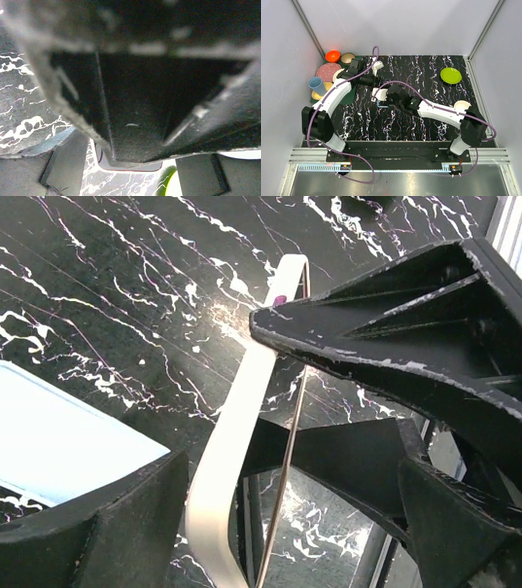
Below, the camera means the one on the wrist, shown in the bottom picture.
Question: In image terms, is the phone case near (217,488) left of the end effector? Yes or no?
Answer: yes

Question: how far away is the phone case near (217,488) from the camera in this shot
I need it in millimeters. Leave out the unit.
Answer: 101

